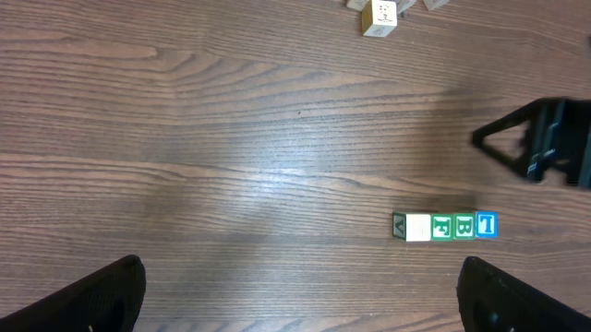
Shifting the blue block at (x=487, y=218) onto where the cube at (x=411, y=224) is means going, along the camera's axes, 9.8 cm to the left, 0.3 cm down and 2.0 cm back.
Since the whitish block at (x=379, y=14) won't move, the blue block at (x=487, y=218) must go to the left in the image to meet it.
Toward the cube at (x=411, y=224), the whitish block at (x=379, y=14) must move in the image in this vertical direction: down.
The vertical direction in the picture that takes the whitish block at (x=379, y=14) to the green block at (x=441, y=220) is down.
